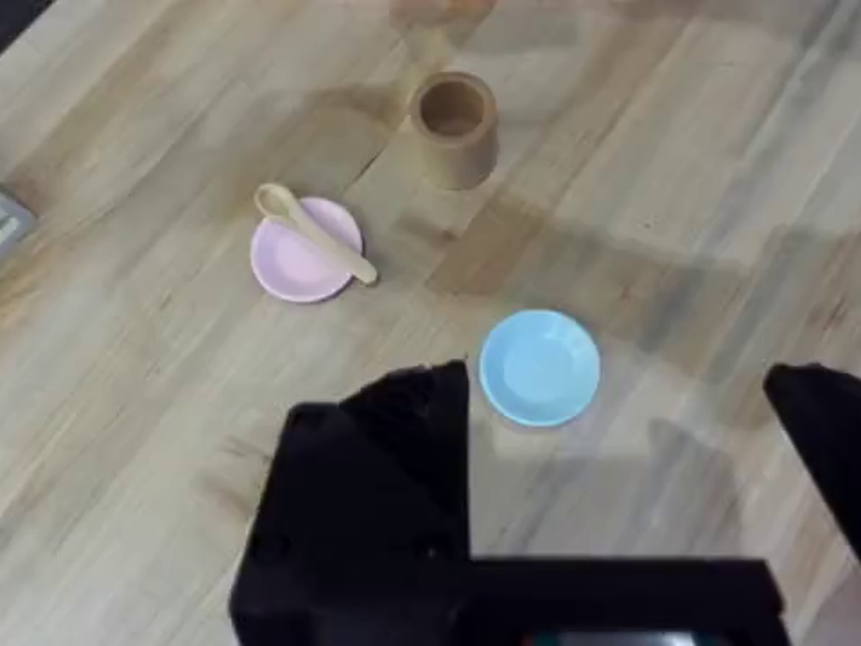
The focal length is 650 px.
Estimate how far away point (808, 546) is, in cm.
40.4
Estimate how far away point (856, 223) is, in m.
0.459
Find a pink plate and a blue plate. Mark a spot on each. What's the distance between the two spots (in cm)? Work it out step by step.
Pink plate: at (302, 277), depth ≈ 46.3 cm
Blue plate: at (540, 352), depth ≈ 43.9 cm
Offset across the image ≈ 17.5 cm
Depth offset = 46.3 − 43.9 = 2.4 cm
Total distance = √(offset across the image² + depth offset²) = √(17.5² + 2.4²) = 17.7 cm
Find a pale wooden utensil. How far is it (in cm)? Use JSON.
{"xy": [278, 203], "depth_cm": 46.7}
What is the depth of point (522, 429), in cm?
43.1
